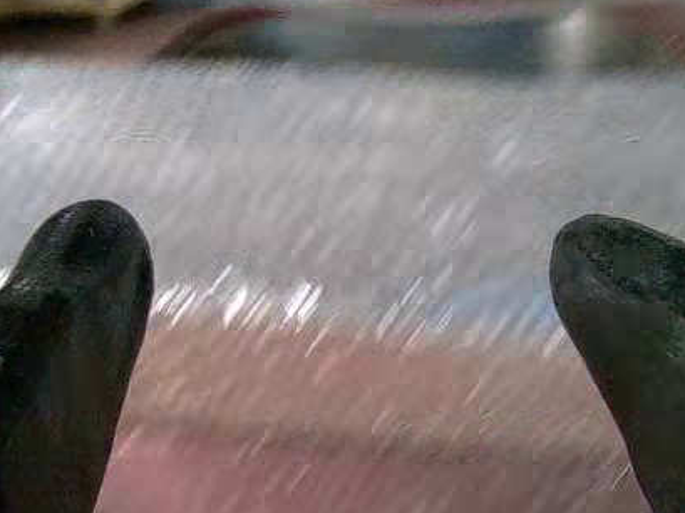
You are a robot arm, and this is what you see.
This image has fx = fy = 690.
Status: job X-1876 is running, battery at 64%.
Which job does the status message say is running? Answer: The status message says job X-1876 is running.
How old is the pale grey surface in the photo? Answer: I can't tell the age of the grey surface from the photo.
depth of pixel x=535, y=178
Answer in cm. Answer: 26.1 cm
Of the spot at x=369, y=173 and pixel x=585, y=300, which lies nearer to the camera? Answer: pixel x=585, y=300
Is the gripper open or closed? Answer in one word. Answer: Open
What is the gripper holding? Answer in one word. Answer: Nothing
